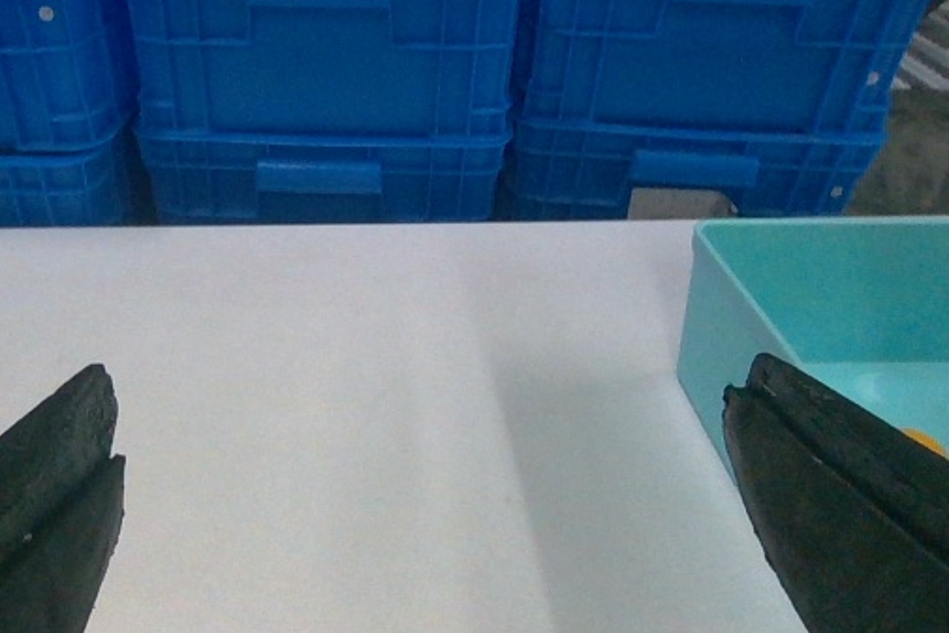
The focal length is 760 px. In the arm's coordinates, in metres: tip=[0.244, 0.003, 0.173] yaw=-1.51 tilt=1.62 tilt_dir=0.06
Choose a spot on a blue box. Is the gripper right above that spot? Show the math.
Blue box: at (715, 301)
Spot straight below the gripper: below the picture
Error right in the picture ~ 0.174 m
Error up in the picture ~ 0.244 m
Picture right, in the arm's axes = (cos(yaw), sin(yaw)) = (cos(-1.51), sin(-1.51)) = (0.061, -0.998)
Picture up, in the arm's axes = (-sin(yaw), cos(yaw)) = (0.998, 0.061)
Move = error right * picture right + error up * picture up = 0.174 * (0.061, -0.998) + 0.244 * (0.998, 0.061) = (0.254, -0.159) m
New position = tip + move = (0.244, 0.003) + (0.254, -0.159) = (0.498, -0.156) m
Length of the move = sqrt(0.254**2 + (-0.159)**2) = 0.300 m
Lined up (within 0.02 m)? 0.300 >= 0.02, so no
